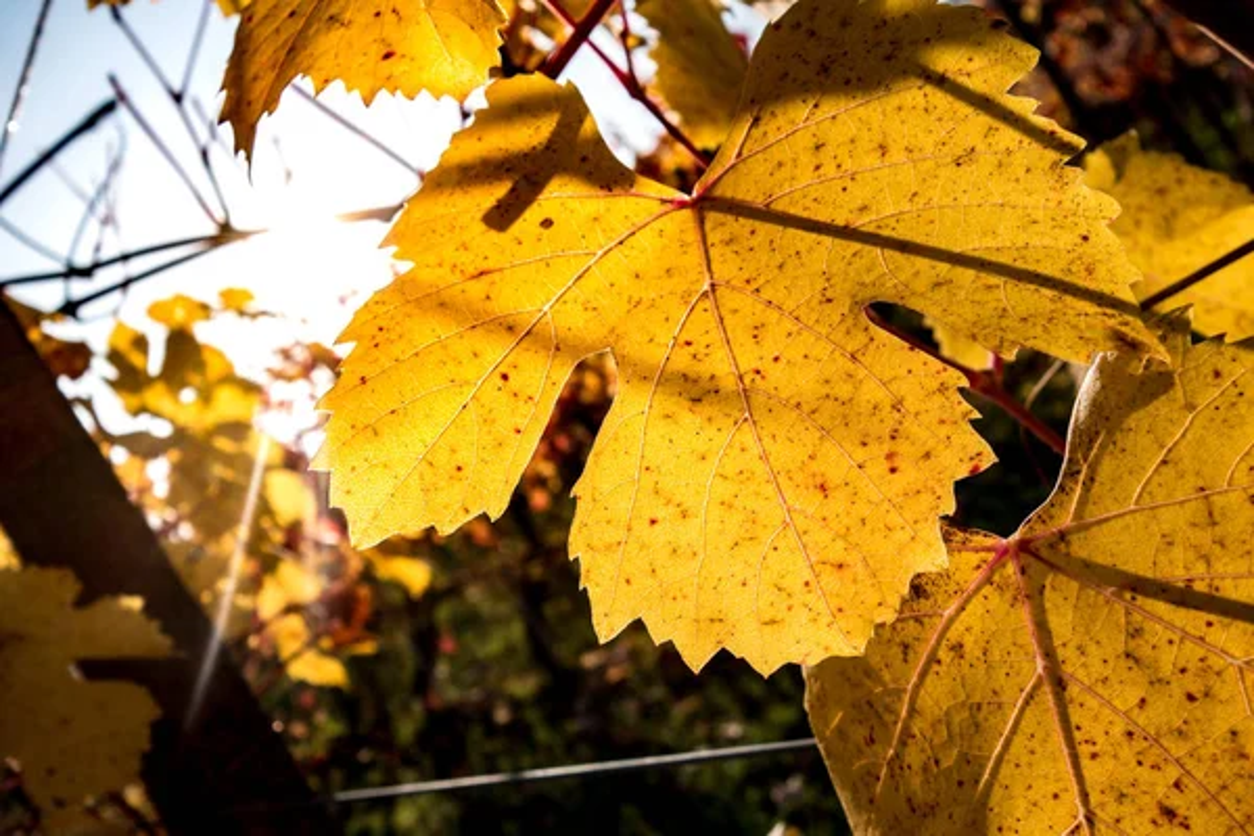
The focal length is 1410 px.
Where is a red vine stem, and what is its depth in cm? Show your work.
Pixel: (981, 387)
Endpoints: (868, 308), (1064, 444)
Size in the image = sqrt((1064 - 868)^2 + (444 - 308)^2) = 239 px
Physical size ≈ 4.6 cm
Depth = focal length * physical size / size in the image = 1410 * 4.6 / 239 = 27.1 cm
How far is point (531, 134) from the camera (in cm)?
23.1
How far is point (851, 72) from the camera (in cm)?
22.2
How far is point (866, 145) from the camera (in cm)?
22.3
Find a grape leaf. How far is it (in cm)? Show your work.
Pixel: (1181, 230)
Endpoints: (1117, 141), (1252, 333)
Size in the image = sqrt((1252 - 1117)^2 + (333 - 141)^2) = 235 px
Physical size ≈ 5.2 cm
Depth = focal length * physical size / size in the image = 1410 * 5.2 / 235 = 31.2 cm
